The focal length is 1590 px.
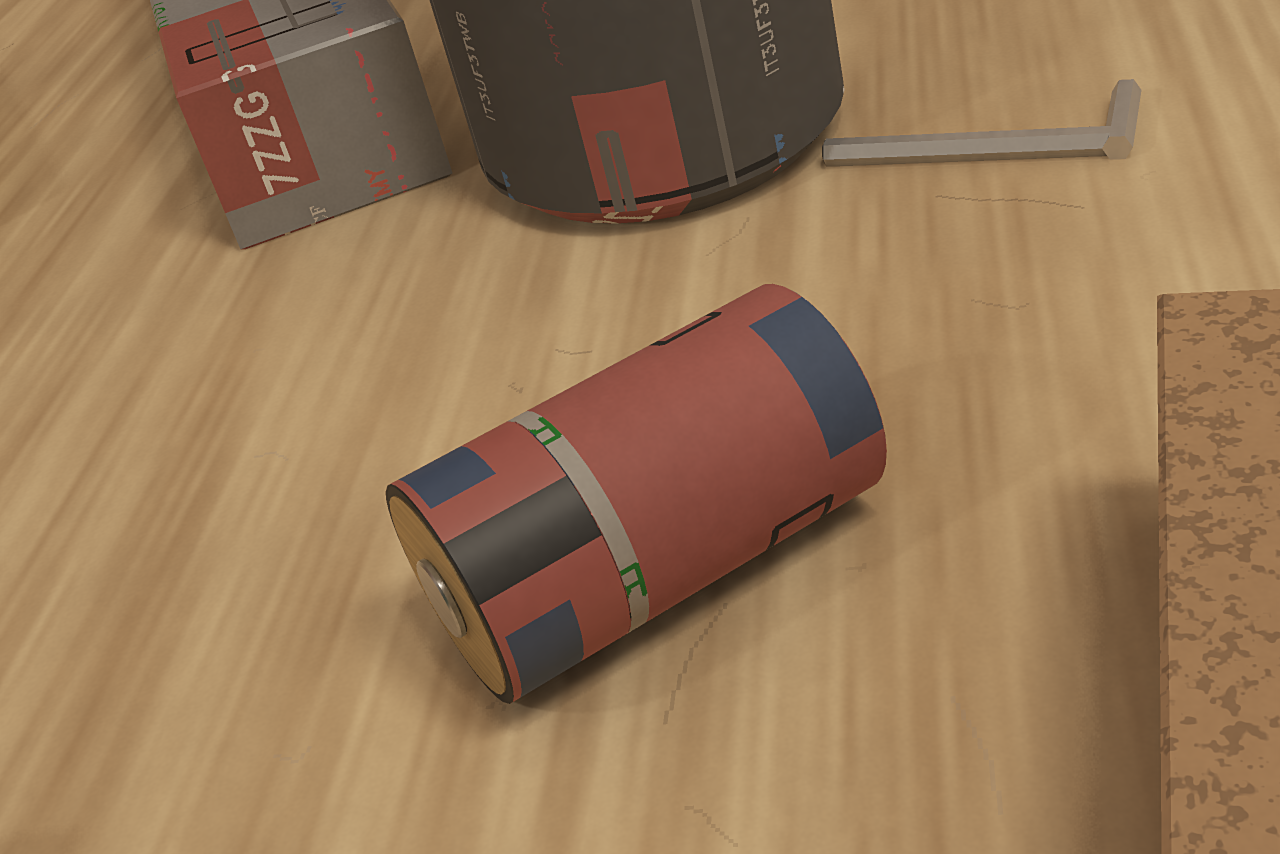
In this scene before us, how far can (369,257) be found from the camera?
32.4 centimetres

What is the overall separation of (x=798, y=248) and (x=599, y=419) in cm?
9.7

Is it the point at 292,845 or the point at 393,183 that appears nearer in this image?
the point at 292,845

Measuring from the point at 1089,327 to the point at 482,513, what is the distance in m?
0.110

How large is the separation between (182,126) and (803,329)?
239mm

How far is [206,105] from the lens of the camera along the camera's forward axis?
31.9cm

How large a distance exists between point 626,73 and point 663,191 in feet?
0.081

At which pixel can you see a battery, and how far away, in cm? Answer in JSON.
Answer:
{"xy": [638, 486], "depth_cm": 20.2}

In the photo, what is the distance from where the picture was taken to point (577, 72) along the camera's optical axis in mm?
287

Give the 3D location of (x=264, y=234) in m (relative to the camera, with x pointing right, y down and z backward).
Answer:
(-0.079, -0.041, -0.337)

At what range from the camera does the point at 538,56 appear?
0.942 feet

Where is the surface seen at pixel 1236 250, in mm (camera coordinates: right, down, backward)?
(98, -29, -261)

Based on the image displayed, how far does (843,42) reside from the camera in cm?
35.6

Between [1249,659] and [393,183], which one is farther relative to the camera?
[393,183]

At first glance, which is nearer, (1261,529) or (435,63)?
(1261,529)

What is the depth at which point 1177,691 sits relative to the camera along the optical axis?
0.478 feet

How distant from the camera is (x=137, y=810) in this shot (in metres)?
0.214

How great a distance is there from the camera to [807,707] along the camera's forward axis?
0.666 feet
